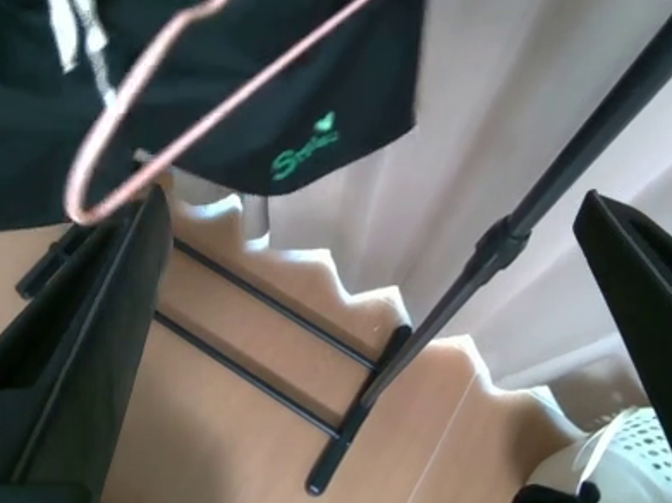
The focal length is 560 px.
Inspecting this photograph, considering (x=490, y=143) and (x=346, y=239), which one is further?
(x=346, y=239)

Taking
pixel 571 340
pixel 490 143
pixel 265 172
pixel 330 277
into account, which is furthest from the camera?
pixel 330 277

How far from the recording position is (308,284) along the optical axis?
133.3cm

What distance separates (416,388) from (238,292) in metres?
0.463

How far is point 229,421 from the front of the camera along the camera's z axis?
1.180m

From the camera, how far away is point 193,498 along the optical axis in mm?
1109

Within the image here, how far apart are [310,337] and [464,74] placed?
764mm

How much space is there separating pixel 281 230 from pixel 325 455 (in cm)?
47.7

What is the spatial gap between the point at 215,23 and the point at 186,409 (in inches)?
37.42

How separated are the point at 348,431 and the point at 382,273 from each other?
34.0 cm

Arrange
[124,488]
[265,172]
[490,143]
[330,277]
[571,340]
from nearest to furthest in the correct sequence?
[265,172]
[490,143]
[571,340]
[124,488]
[330,277]

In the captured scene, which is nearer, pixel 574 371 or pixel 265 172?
pixel 265 172

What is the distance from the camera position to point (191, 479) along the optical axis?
112.4cm

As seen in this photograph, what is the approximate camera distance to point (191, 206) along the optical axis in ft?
4.551

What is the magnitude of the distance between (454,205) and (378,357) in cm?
48.6

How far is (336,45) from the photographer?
0.481 m

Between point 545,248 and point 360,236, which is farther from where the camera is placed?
point 360,236

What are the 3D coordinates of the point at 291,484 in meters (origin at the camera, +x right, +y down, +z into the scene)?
(-0.091, 0.477, 1.142)

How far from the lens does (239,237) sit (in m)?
1.367

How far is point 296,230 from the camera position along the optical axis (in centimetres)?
121.2

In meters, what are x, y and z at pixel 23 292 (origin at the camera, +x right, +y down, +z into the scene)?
(-0.691, 0.091, 1.221)

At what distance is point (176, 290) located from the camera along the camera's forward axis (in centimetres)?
128.5

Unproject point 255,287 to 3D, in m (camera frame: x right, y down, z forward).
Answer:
(-0.188, 0.084, 1.302)
